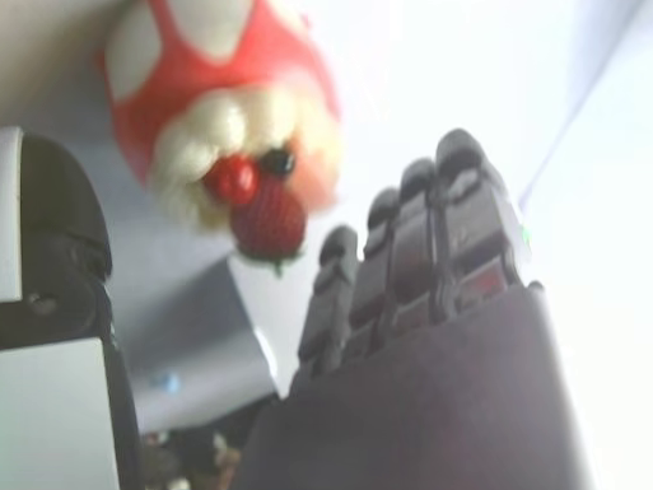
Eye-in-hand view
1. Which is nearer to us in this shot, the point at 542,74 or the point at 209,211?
The point at 209,211.
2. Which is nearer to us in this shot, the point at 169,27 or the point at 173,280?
The point at 169,27.
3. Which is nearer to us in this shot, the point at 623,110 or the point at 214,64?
The point at 214,64.
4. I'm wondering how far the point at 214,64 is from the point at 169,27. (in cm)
About 1.4 centimetres.
